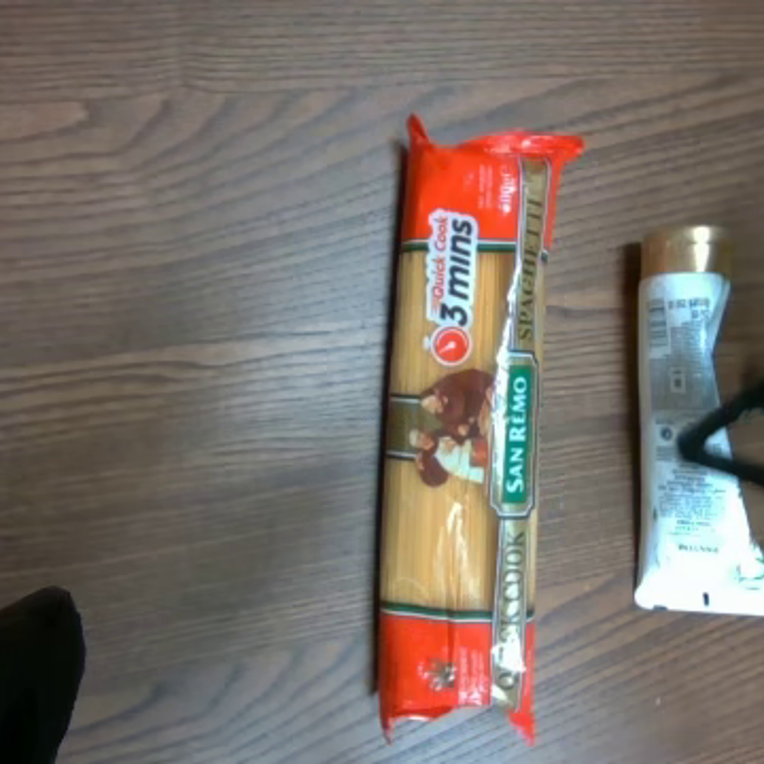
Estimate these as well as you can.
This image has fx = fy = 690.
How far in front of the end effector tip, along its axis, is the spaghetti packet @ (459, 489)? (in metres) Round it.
0.21 m
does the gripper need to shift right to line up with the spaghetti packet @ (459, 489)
yep
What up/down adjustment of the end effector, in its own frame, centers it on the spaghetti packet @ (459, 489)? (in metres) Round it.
0.12 m down
